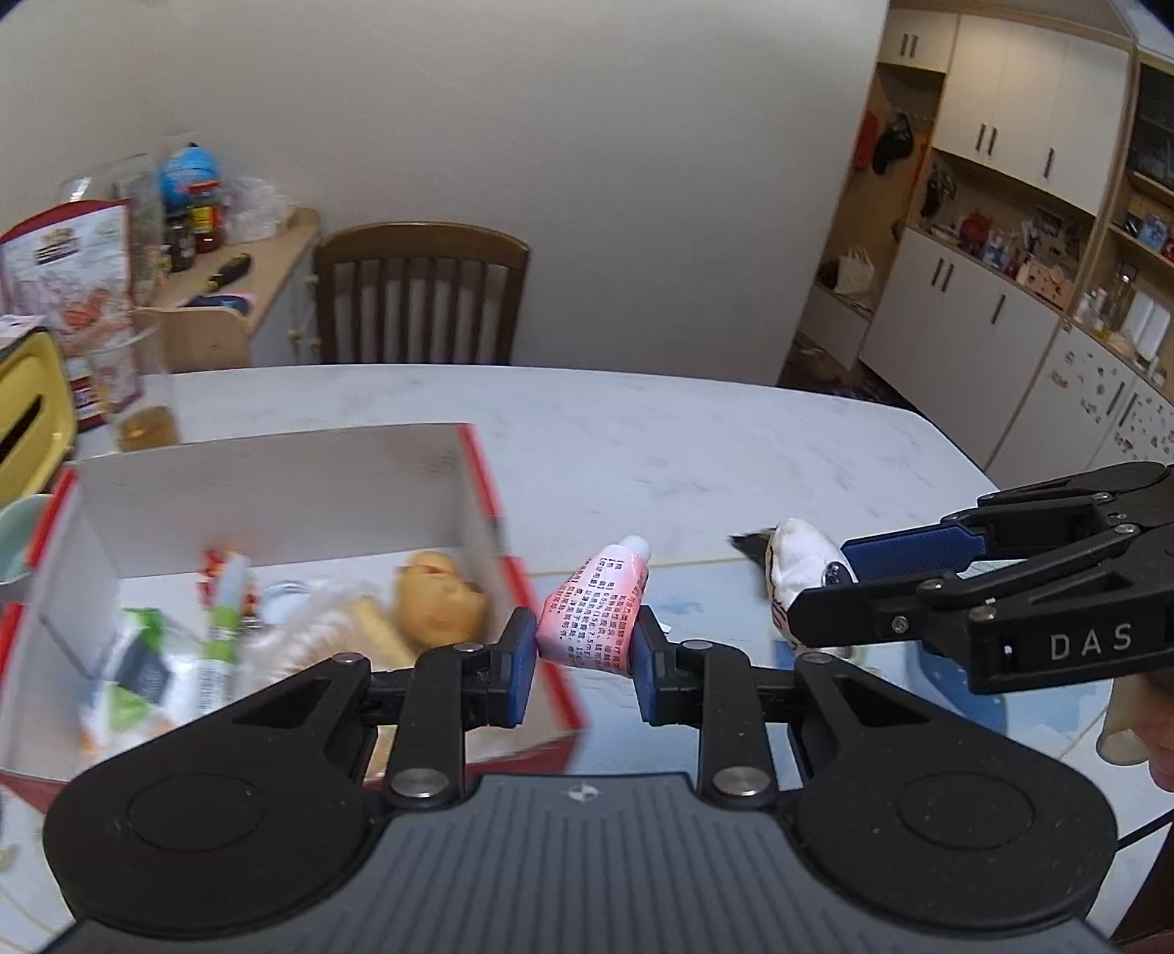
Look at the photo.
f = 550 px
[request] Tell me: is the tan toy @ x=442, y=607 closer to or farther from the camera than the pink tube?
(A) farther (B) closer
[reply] A
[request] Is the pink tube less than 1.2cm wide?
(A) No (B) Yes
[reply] A
